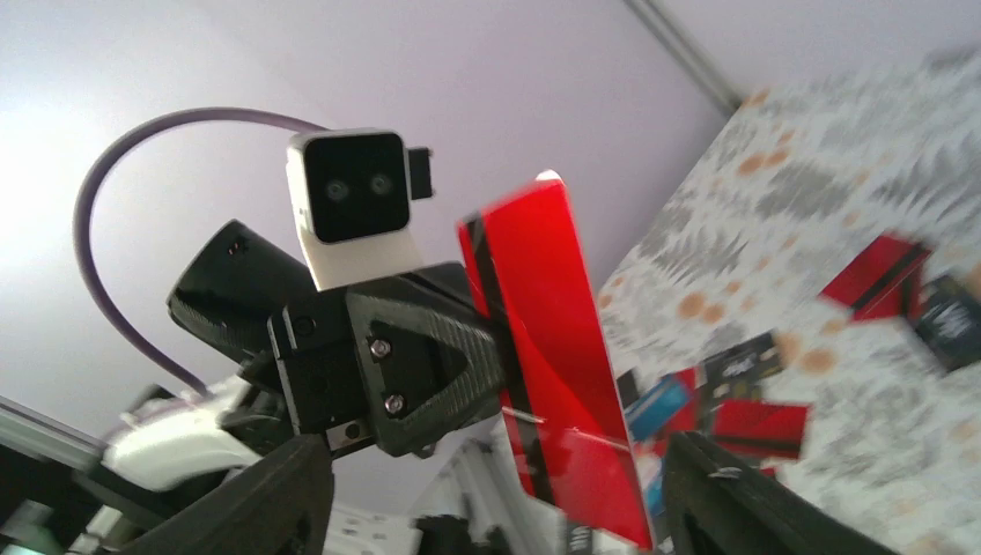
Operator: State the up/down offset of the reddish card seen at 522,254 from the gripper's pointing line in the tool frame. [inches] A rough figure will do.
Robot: up by 1
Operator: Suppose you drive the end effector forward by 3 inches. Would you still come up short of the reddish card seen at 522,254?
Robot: no
